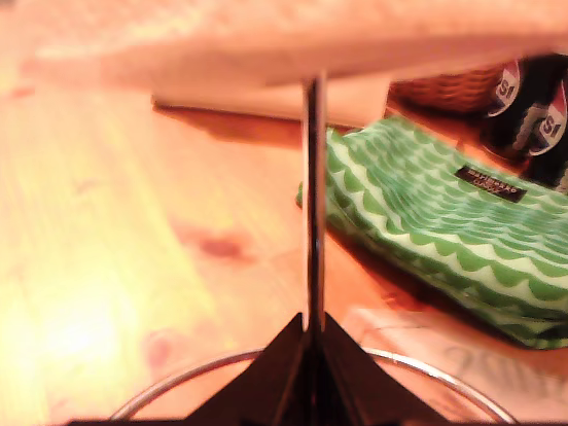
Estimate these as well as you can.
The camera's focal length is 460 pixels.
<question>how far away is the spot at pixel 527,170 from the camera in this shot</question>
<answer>about 14.9 in</answer>
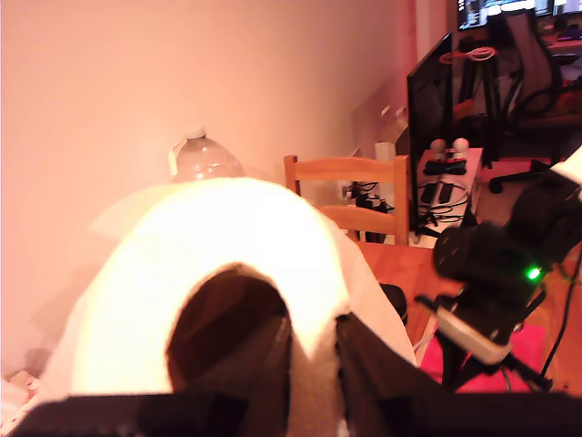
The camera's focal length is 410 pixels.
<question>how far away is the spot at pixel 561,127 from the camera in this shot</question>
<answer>about 71.3 in</answer>
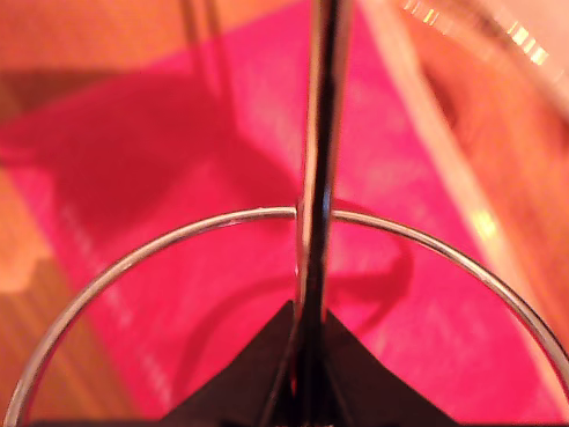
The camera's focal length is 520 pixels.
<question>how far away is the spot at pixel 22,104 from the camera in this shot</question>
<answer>about 7.9 in</answer>
